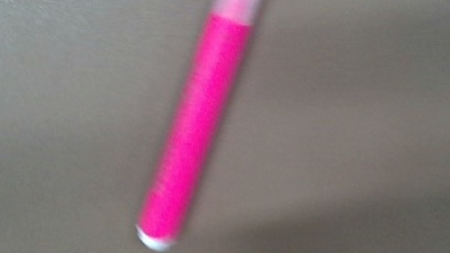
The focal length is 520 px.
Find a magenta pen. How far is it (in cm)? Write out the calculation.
Position in the image: (203, 98)
Edge pixels: (188, 76), (231, 91)
Apparent size = sqrt((231 - 188)**2 + (91 - 76)**2) = 46 px
Real size ~ 1.8 cm
Distance from the camera = focal length * real size / apparent size = 520 * 1.8 / 46 = 20.3 cm
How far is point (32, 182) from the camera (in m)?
0.23
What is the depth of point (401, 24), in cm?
19.9
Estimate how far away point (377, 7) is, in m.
0.20
